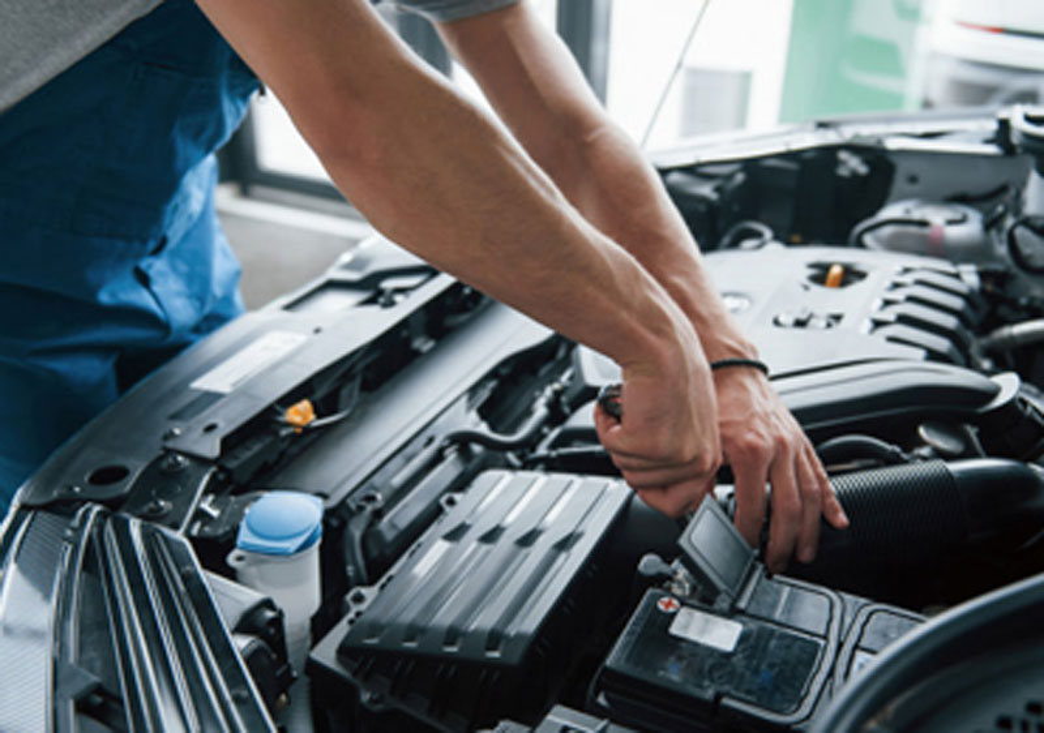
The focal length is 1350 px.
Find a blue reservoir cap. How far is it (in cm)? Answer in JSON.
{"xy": [281, 523], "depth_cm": 102.5}
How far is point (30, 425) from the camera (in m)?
1.35
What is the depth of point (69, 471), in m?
1.14
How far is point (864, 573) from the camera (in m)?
1.09
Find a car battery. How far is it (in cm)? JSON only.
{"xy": [737, 642], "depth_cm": 94.3}
